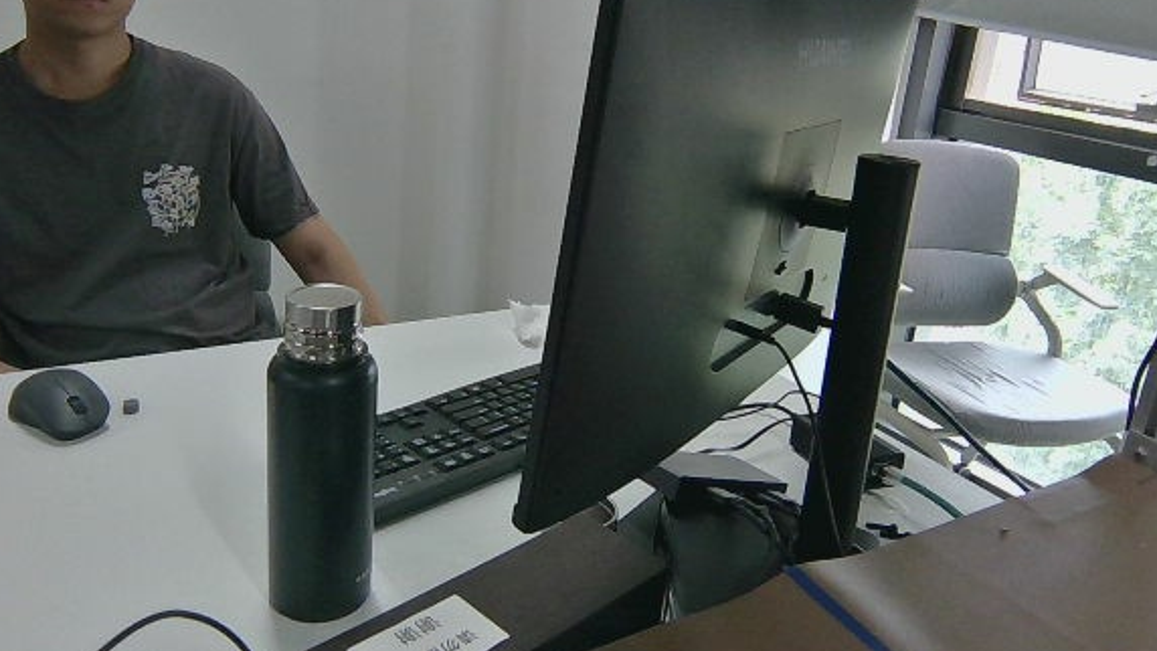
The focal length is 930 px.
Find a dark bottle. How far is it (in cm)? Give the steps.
Position in the image: (322, 377)
Edge pixels: (322, 284), (322, 619)
Size in the image = 619 − 284 = 335 px
True size ≈ 23.1 cm
Distance from the camera = focal length × true size / size in the image = 930 × 23.1 / 335 = 64.1 cm
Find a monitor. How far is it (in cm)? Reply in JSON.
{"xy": [741, 83], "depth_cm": 54.3}
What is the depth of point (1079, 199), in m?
2.178
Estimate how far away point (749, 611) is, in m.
0.524
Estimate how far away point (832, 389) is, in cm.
67.0
